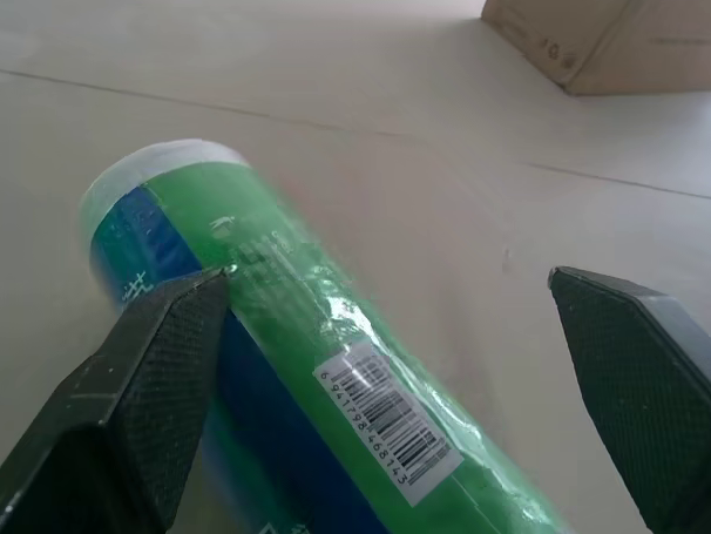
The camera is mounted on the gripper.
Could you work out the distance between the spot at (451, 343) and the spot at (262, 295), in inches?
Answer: 3.3
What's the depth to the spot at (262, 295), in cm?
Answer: 10.4
